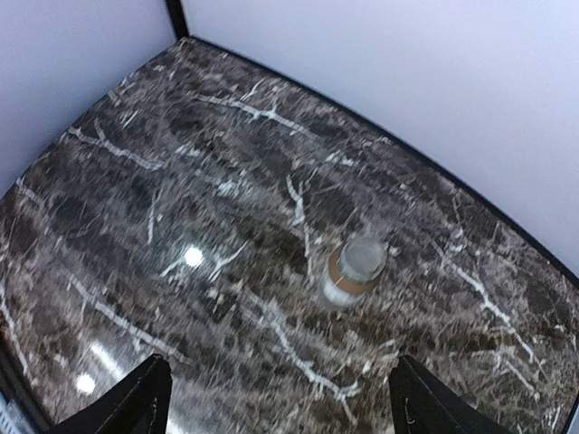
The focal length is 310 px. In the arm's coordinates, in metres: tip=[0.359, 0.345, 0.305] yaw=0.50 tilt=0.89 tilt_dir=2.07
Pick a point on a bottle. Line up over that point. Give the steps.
Bottle: pixel (355, 269)
Spot straight below the gripper: (282, 361)
Offset right in the picture ≈ 0.060 m
Offset up in the picture ≈ 0.074 m
Picture right, in the arm's axes = (cos(yaw), sin(yaw)) = (cos(0.50), sin(0.50)) = (0.878, 0.479)
Picture up, in the arm's axes = (-sin(yaw), cos(yaw)) = (-0.479, 0.878)
Move = offset right × picture right + offset up × picture up = 0.060 × (0.878, 0.479) + 0.074 × (-0.479, 0.878) = (0.017, 0.094) m
Goal = tip + move = (0.359, 0.345) + (0.017, 0.094) = (0.376, 0.439) m
Length of the move = √(0.017² + 0.094²) = 0.096 m
Lined up before moving (within 0.02 m)? 0.096 ≥ 0.02, so no
